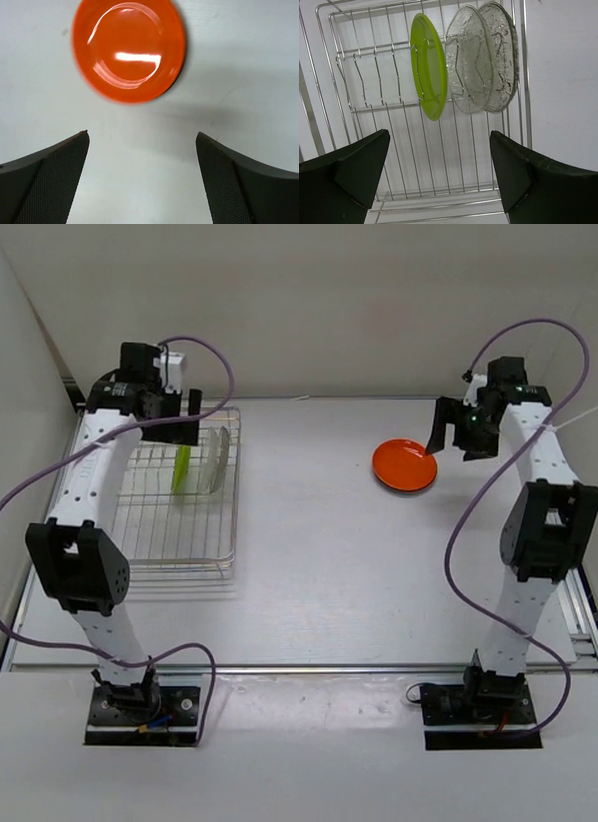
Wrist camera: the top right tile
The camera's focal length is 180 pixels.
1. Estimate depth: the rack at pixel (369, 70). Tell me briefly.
I'd say 34.5 cm.
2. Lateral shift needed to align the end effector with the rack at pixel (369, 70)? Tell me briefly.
That's 13.9 cm to the left.
